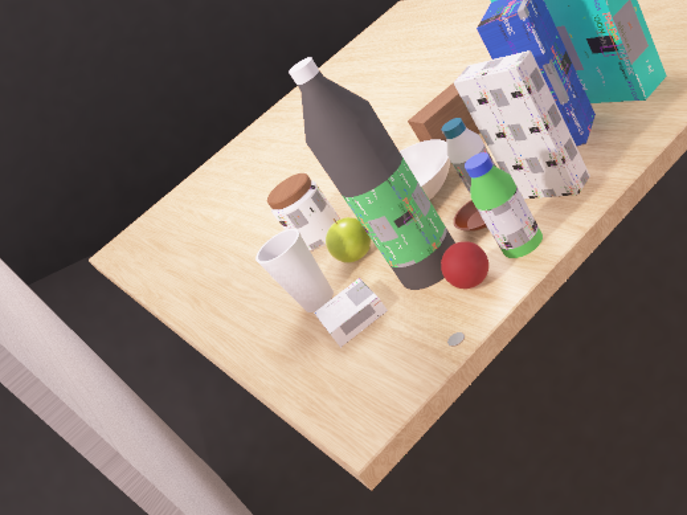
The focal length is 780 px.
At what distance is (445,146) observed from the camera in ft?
3.85

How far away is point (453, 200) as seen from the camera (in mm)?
1124

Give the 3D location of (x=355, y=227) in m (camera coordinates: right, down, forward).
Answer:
(0.018, -0.044, 1.113)

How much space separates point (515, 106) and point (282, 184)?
0.45m

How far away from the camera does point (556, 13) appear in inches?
41.24

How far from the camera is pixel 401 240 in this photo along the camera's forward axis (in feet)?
3.11

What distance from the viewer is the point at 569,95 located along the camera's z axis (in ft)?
3.35

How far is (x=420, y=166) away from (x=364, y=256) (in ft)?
0.63

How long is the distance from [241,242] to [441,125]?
0.45 m

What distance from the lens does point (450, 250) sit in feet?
2.99

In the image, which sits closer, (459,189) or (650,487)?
(459,189)

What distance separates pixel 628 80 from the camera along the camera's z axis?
3.410 ft

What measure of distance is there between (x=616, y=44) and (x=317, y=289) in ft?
1.69

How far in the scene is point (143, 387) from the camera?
2860mm

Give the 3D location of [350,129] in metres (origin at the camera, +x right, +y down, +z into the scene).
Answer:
(0.008, -0.144, 0.879)

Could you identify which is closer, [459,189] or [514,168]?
[514,168]
